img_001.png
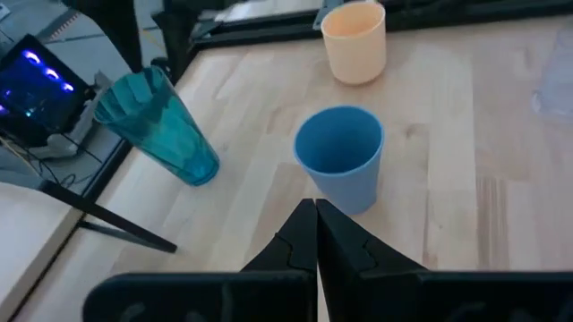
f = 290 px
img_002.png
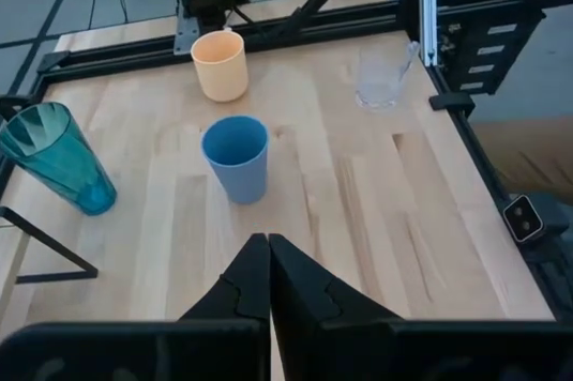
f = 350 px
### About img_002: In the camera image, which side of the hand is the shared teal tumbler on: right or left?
Left

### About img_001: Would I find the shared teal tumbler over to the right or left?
Left

